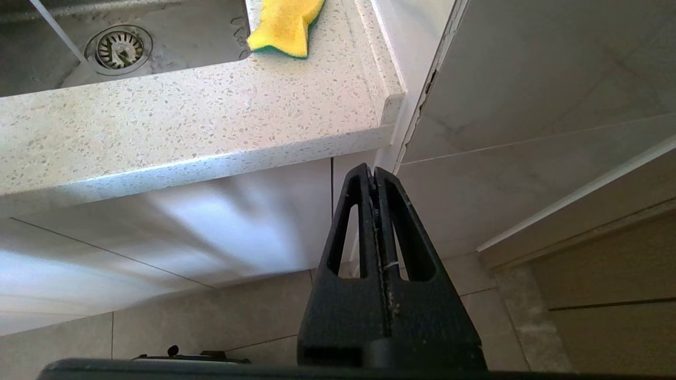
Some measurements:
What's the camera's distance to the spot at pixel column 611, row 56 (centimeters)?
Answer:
25.8 cm
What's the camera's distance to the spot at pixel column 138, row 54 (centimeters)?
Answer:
66.7 cm
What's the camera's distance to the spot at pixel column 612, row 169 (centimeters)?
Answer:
60.7 cm
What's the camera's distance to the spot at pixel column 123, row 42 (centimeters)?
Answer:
67.7 cm
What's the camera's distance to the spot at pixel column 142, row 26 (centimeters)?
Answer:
69.5 cm
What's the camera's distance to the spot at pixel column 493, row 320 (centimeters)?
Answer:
115.0 cm
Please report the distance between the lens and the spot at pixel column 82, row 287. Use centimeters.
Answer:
72.0 cm
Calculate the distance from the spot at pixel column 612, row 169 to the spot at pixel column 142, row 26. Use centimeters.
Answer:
95.0 cm
